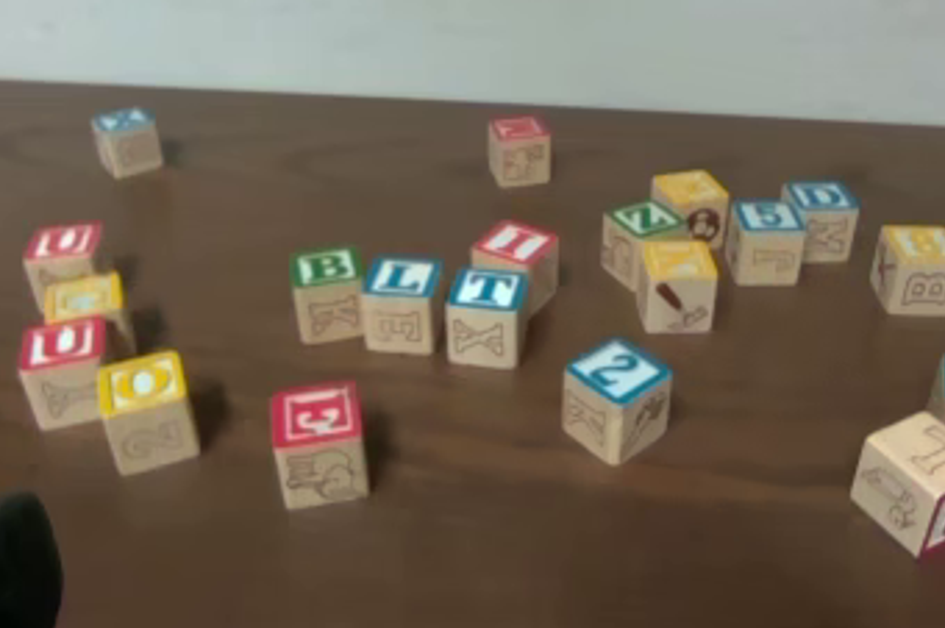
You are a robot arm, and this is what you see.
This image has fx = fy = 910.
Question: Starting at the middle of the photo, does the path to the yellow-faced cube at [921, 262] head towards or away from the right border?
A) away from
B) towards
Answer: B

Question: To put a marker next to the yellow-faced cube at [921, 262] on the side farthest from the block at [318, 415], should it go on the right or left of the yellow-faced cube at [921, 262] in the photo?
A) right
B) left
Answer: A

Question: Cropping away the upper part of the picture bit by bit, which of the block at [318, 415] or the yellow-faced cube at [921, 262] is the last to remain?
A) the yellow-faced cube
B) the block
Answer: B

